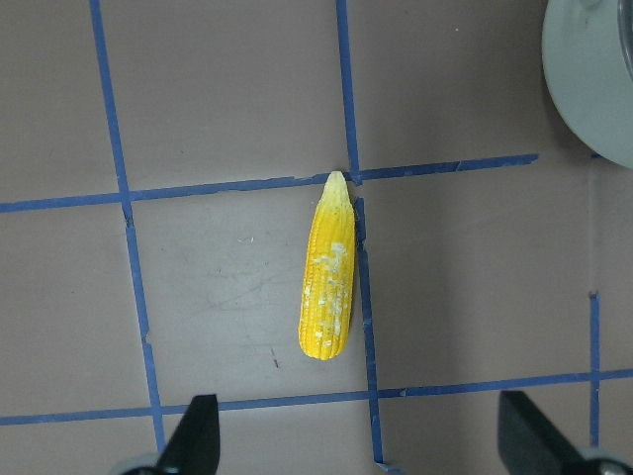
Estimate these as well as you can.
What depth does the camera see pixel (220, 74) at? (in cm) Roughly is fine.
approx. 46 centimeters
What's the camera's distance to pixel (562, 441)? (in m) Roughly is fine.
approx. 0.11 meters
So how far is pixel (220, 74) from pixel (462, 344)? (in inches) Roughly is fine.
approx. 15 inches
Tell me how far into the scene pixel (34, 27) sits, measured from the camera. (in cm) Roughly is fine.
approx. 45 centimeters
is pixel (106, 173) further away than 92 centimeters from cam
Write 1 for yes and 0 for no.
0
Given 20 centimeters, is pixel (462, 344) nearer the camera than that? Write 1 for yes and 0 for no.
0
